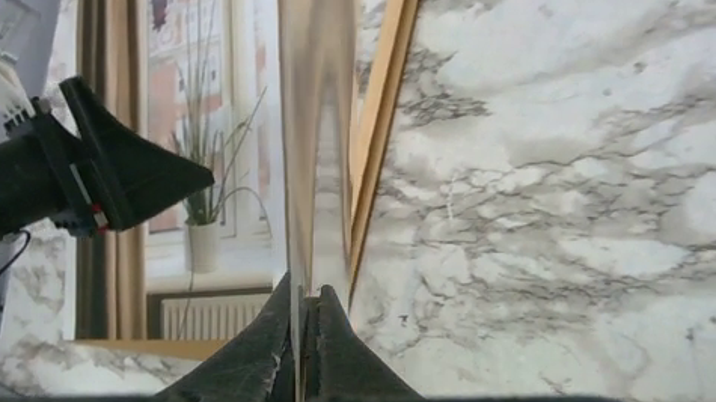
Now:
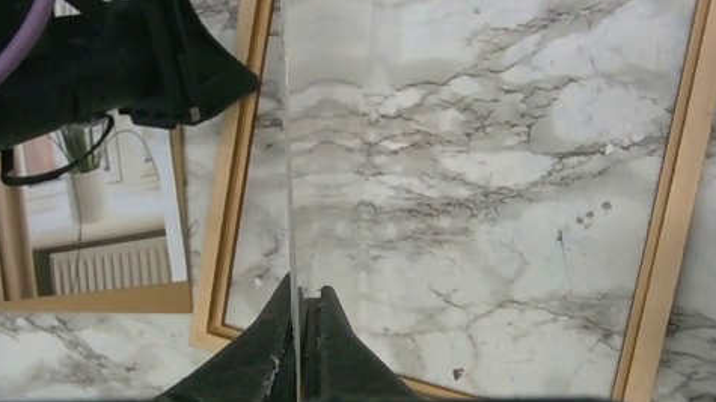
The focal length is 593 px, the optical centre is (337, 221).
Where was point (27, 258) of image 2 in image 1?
[141, 301]
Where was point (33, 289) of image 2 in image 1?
[143, 332]
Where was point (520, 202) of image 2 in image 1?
[646, 294]
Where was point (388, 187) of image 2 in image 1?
[501, 265]
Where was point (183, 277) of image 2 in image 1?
hidden
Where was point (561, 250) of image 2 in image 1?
[691, 350]
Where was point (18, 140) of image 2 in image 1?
moved
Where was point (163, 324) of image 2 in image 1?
hidden
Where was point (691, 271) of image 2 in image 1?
out of view
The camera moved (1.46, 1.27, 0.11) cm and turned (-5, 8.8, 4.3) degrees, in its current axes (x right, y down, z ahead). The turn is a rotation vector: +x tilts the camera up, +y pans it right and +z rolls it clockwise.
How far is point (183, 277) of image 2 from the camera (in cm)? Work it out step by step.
Match in image 1: hidden, so can't triangulate
Depth by eye: about 50.5 cm
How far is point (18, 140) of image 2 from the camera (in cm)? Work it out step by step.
Match in image 1: it moved, so can't triangulate
Depth by eye: about 32.3 cm
